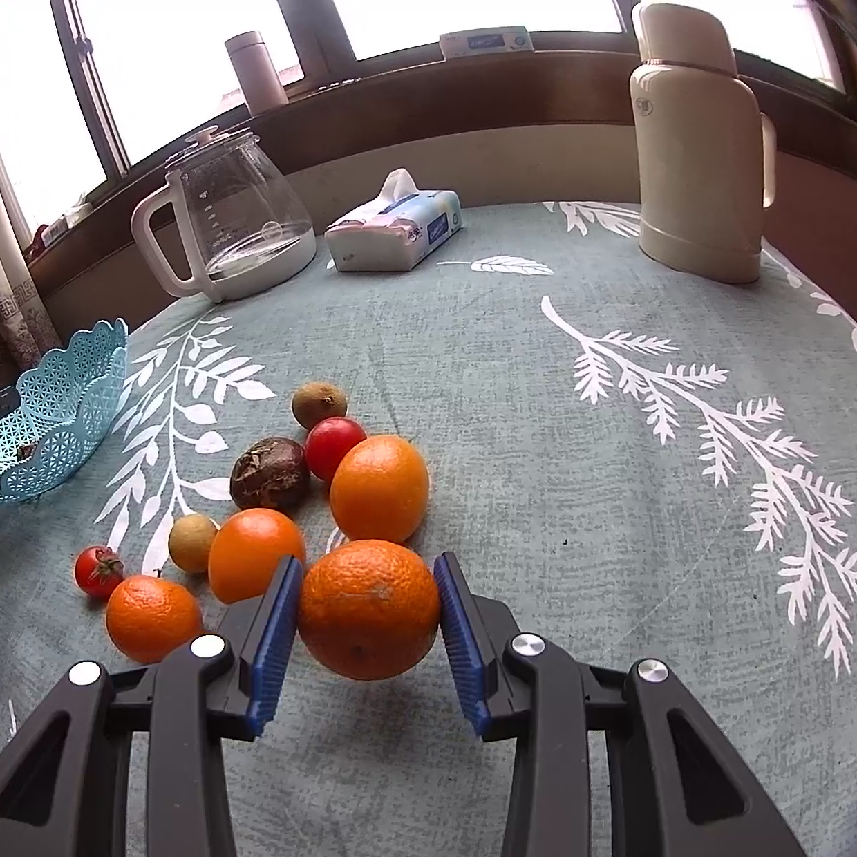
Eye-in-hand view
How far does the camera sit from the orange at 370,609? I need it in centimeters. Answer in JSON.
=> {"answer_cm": 9.2}
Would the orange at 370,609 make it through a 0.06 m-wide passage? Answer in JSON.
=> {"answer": true}
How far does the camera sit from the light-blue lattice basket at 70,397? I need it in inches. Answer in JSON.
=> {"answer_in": 14.1}
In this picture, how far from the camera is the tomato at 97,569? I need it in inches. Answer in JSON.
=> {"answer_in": 6.9}
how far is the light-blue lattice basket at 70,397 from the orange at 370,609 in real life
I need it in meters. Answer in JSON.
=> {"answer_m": 0.418}
